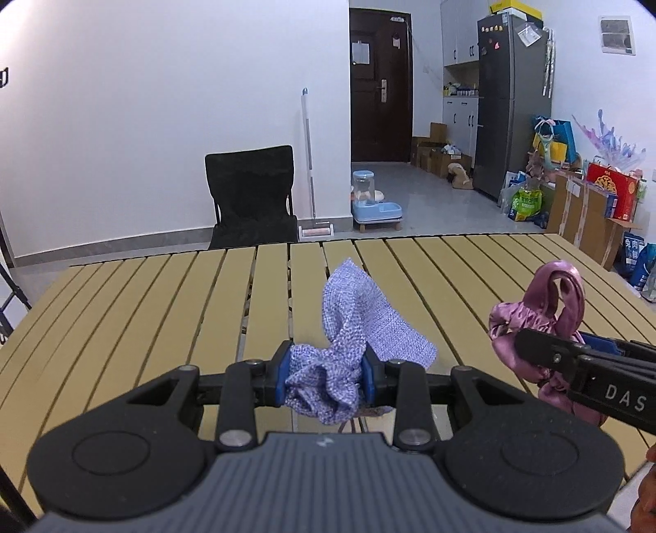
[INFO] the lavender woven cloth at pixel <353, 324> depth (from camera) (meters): 0.14
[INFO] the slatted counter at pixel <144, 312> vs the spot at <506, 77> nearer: slatted counter at pixel <144, 312>
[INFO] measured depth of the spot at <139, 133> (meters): 1.41
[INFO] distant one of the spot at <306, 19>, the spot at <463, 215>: spot at <463, 215>
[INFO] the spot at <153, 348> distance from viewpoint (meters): 0.33
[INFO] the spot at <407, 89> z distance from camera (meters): 3.42
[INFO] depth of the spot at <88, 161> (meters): 1.42
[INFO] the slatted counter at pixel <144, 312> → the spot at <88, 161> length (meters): 1.79
